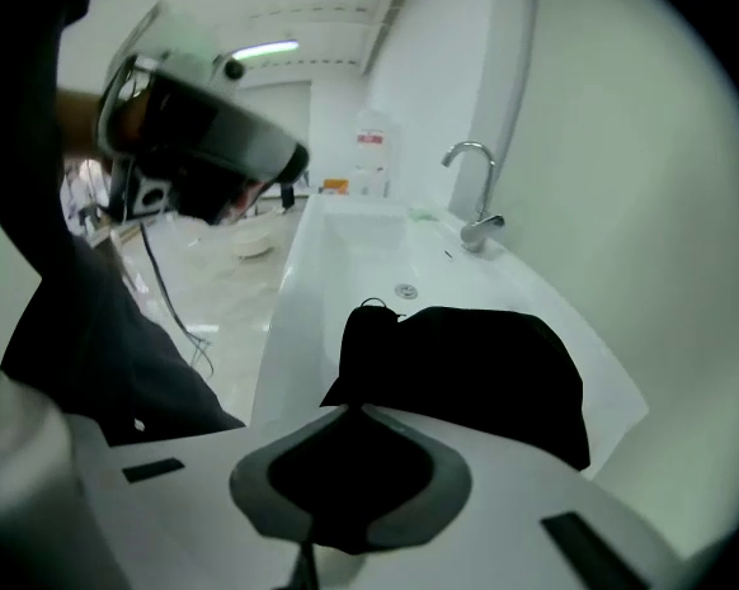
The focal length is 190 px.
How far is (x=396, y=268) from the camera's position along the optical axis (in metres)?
0.634

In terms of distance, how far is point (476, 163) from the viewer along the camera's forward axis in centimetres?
55.9

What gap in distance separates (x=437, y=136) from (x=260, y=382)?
1.010 m

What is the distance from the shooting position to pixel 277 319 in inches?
8.66

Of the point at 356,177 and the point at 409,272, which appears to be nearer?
the point at 409,272

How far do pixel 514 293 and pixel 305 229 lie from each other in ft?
1.702

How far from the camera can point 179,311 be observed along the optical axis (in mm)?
1144

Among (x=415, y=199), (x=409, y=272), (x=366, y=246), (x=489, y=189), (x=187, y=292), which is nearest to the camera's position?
(x=489, y=189)

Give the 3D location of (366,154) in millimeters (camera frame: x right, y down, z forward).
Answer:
(-14, -1096, 1321)

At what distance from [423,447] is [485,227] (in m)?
0.452

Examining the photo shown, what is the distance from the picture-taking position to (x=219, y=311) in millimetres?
1204

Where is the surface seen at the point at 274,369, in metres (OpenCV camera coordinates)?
(-0.091, 0.072, 0.165)

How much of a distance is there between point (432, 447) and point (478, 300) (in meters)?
0.382

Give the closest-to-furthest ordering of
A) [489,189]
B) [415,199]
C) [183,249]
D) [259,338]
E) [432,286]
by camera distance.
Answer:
[489,189]
[432,286]
[415,199]
[259,338]
[183,249]

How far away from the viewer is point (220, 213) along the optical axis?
112mm

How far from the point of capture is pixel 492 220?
1.197ft

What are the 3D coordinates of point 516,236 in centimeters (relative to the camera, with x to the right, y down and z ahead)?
(46.4, -19.0, 52.2)

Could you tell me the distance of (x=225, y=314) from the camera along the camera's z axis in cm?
119.8

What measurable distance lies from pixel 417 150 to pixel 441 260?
2.551 feet

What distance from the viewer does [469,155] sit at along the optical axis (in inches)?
21.44

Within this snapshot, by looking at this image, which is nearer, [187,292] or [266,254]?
[187,292]

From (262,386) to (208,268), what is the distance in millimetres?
2127
